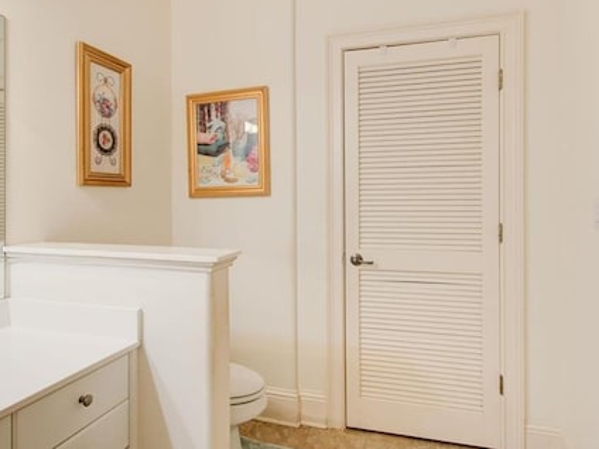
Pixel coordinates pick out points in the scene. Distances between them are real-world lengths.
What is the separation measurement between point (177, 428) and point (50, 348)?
47 centimetres

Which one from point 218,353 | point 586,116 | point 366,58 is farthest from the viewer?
point 366,58

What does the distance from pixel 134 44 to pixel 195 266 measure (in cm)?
149

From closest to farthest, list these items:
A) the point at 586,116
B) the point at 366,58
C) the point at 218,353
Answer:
the point at 218,353 < the point at 586,116 < the point at 366,58

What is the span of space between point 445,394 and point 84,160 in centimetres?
205

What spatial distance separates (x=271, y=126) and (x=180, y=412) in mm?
1476

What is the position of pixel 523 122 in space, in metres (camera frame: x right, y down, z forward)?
(1.05, -0.48, 1.87)

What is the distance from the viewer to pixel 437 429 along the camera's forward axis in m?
2.10

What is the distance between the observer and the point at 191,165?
2.37 meters

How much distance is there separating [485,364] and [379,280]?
0.63 meters

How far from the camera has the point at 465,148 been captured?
1959mm

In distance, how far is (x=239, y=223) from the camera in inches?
91.4

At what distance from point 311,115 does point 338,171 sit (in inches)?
13.6

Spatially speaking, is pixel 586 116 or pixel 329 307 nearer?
pixel 586 116

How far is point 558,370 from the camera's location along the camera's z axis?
1922mm

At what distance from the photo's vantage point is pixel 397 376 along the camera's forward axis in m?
2.14

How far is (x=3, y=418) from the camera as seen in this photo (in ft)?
3.00

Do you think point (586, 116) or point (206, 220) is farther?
point (206, 220)

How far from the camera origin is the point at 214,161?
7.66 feet

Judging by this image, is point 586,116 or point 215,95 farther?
point 215,95

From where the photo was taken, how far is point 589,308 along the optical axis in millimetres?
1663

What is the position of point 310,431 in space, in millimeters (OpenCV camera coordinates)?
(54, 1087, 2209)

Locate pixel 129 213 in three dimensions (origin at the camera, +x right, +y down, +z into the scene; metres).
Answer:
(-0.89, -0.06, 2.08)
